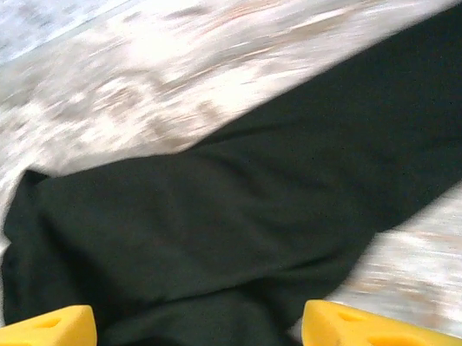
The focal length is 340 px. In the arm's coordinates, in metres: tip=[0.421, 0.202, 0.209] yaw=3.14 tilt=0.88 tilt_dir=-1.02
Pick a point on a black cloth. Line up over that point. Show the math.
Black cloth: at (202, 226)
Going straight down, the gripper lands at: (338, 295)
Gap right in the image ≈ -0.101 m
Gap up in the image ≈ 0.060 m
Image right, in the arm's axes = (cos(yaw), sin(yaw)) = (cos(3.14), sin(3.14)) = (-1.000, 0.002)
Image up, in the arm's axes = (-sin(yaw), cos(yaw)) = (-0.002, -1.000)
Move = gap right × image right + gap up × image up = -0.101 × (-1.000, 0.002) + 0.060 × (-0.002, -1.000) = (0.101, -0.060) m
New position = tip + move = (0.421, 0.202) + (0.101, -0.060) = (0.522, 0.142) m
Length of the move = √(0.101² + (-0.060)²) = 0.117 m
Lined up to begin with (within 0.02 m)? 0.117 ≥ 0.02, so no
